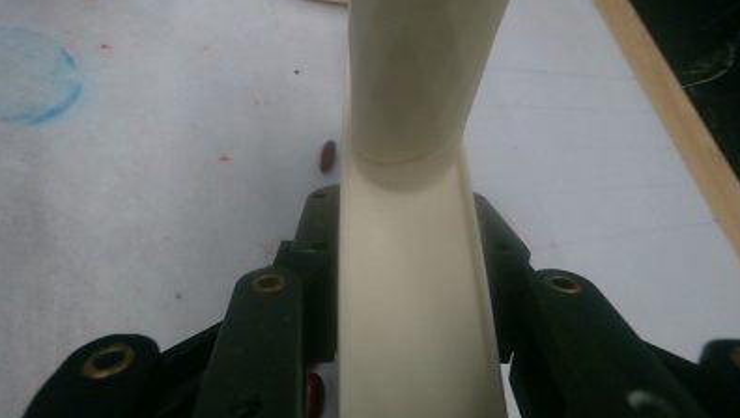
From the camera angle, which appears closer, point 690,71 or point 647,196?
point 647,196

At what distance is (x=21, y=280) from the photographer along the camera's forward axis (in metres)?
0.128

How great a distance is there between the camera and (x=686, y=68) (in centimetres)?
144.5

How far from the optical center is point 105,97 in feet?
0.533

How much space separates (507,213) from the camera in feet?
0.704

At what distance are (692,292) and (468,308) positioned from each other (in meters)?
0.240

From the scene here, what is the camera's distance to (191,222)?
155 mm

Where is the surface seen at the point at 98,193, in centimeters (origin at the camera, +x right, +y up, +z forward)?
(-10.1, 0.6, 14.7)

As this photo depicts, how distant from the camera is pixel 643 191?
0.865 feet

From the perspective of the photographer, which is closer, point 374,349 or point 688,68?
point 374,349

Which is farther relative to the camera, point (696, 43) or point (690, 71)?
point (690, 71)

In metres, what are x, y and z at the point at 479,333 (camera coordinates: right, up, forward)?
(0.019, -0.022, 0.073)

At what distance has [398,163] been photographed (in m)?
0.094

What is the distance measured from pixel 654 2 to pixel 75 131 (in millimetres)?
1496

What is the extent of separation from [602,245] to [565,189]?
37 mm

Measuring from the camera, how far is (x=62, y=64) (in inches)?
6.36

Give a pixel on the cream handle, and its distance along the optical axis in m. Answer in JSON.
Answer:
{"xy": [413, 217], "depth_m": 0.087}

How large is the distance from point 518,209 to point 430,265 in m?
0.154
